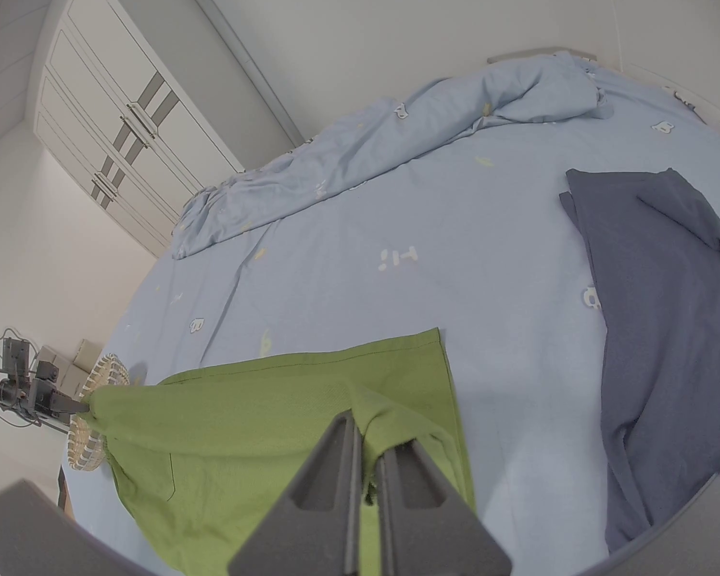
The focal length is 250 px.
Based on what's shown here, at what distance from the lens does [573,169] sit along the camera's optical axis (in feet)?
0.786

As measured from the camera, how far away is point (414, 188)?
14.97 inches

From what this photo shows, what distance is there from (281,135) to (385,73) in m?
0.707

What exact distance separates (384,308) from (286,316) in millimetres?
140

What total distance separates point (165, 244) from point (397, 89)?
2.033 meters

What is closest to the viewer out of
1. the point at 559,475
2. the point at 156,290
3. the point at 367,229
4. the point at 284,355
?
the point at 559,475

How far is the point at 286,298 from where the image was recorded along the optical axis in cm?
35.0

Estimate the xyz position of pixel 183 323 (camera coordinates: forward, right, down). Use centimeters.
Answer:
(47.0, -38.3, 7.8)

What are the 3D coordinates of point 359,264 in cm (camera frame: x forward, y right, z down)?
(32.4, -0.1, -3.1)

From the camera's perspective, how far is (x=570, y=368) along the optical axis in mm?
148

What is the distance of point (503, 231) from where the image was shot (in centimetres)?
25.1

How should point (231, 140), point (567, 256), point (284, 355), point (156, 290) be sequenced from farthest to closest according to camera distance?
point (231, 140) > point (156, 290) > point (284, 355) > point (567, 256)

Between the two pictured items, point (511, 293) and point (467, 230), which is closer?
point (511, 293)

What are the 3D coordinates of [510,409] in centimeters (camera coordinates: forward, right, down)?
(15.4, 10.9, 8.9)

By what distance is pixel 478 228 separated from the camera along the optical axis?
0.271 meters

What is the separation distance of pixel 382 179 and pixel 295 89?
124.2 centimetres

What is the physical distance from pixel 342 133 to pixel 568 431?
0.697m

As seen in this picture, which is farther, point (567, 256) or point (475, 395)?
point (567, 256)

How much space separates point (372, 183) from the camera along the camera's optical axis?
0.451 meters

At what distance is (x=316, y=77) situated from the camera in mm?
1099

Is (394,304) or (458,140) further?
(458,140)

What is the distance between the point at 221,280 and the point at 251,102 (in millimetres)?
1244

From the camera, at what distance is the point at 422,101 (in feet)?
1.472
